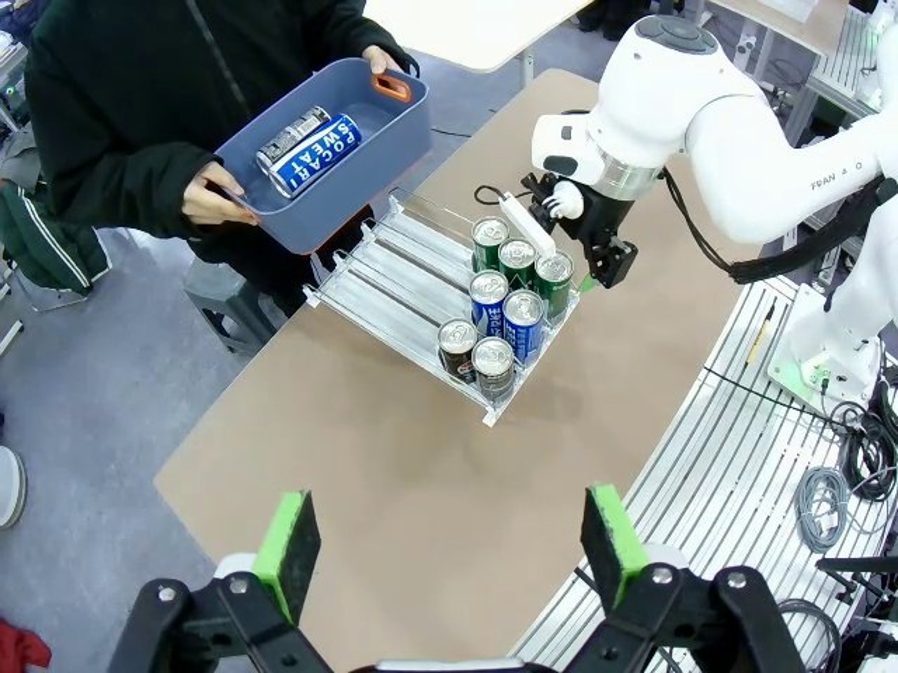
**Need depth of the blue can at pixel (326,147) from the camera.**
63.1 cm.

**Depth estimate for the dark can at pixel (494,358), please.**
62.2 cm.

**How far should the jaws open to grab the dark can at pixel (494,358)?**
4.5 cm.

